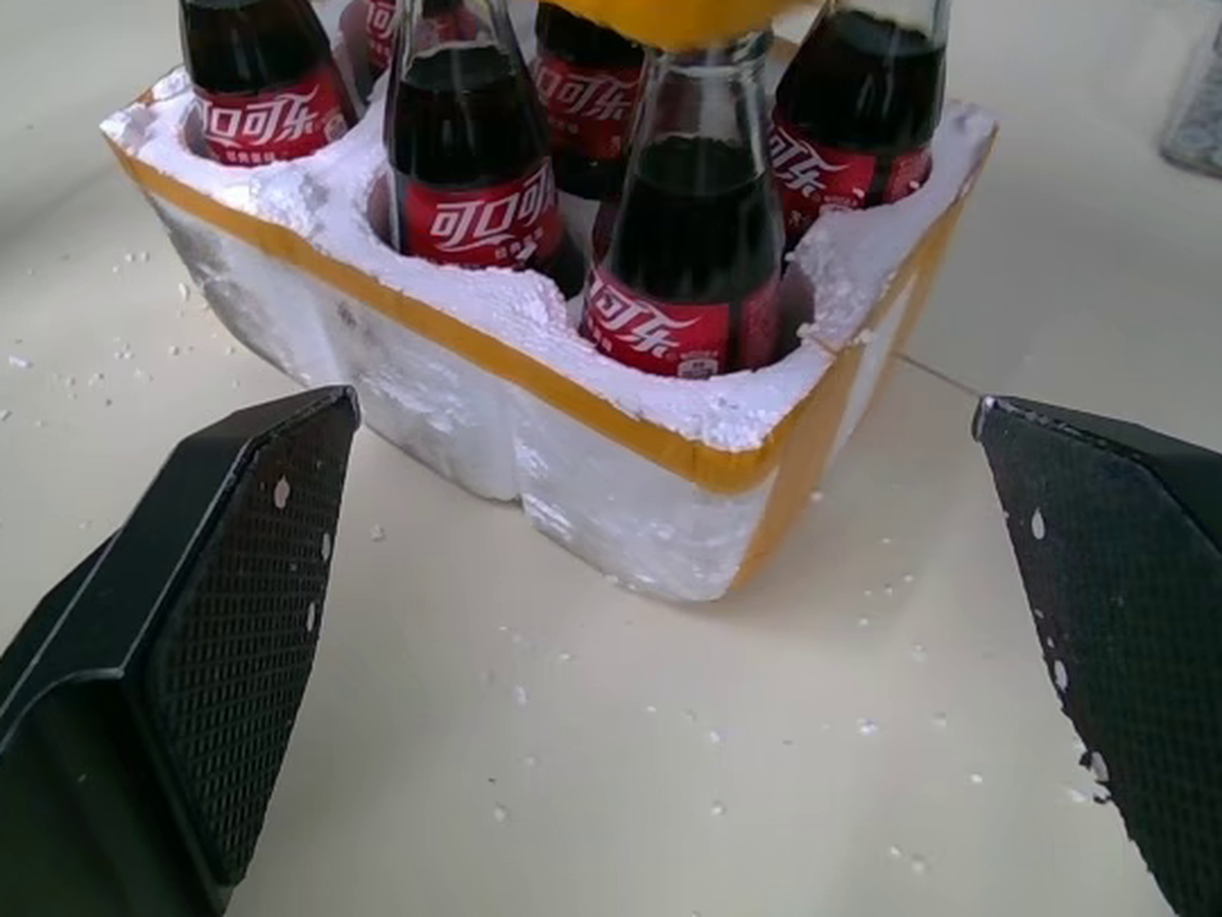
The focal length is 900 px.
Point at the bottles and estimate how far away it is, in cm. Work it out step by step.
Location: (469, 170)
Edges: (385, 115), (543, 111)
Apparent span = sqrt((543 - 385)**2 + (115 - 111)**2) = 158 px
True span ~ 4.2 cm
Depth = focal length * true span / apparent span = 900 * 4.2 / 158 = 23.9 cm
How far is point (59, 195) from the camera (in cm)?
46.0
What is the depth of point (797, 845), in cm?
24.1
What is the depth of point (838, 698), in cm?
26.8
